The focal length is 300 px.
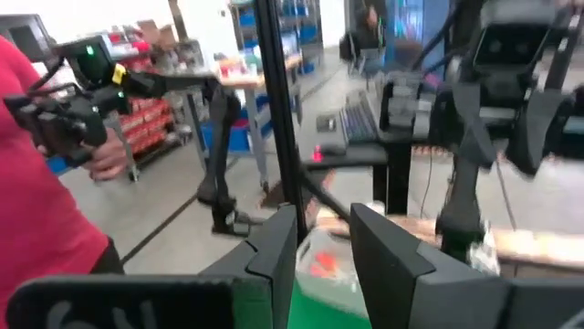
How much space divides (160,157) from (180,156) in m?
0.303

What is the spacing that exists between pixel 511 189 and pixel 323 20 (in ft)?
13.521

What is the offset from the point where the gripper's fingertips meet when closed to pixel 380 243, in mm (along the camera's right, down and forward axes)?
(11, 1, -34)

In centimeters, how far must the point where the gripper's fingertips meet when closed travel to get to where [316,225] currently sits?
66.1

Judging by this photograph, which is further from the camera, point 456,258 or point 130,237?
point 130,237

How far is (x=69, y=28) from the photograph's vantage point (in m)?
3.534

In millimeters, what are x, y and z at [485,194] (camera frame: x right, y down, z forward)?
(1480, 223, 2295)

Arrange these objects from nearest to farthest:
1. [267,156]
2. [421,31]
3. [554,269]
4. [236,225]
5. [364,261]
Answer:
1. [364,261]
2. [554,269]
3. [236,225]
4. [421,31]
5. [267,156]

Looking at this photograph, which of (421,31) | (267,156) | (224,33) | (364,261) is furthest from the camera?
(224,33)

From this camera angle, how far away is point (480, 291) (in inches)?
1.67

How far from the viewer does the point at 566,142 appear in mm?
212

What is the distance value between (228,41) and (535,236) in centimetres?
440.0

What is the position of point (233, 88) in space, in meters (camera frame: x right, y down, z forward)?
(-0.490, -0.601, 2.299)

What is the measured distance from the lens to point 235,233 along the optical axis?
858mm

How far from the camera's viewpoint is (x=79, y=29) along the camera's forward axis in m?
3.598

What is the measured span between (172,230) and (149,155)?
1780 mm

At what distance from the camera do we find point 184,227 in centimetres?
249.4

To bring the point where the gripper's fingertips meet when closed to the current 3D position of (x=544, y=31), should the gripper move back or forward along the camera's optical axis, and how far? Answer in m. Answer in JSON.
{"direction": "forward", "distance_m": 0.117}

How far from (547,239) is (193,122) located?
252.2 cm

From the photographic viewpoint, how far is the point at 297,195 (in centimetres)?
69.0

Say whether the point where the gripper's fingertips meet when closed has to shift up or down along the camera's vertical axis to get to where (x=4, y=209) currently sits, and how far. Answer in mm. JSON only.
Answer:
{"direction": "down", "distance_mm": 55}

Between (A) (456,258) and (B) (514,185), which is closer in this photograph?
(A) (456,258)

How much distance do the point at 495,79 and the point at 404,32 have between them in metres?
1.093

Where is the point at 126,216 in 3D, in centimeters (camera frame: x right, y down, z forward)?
(-160.0, 47.5, 277.1)

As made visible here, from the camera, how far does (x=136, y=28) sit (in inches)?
154.95

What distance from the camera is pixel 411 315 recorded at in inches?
2.40
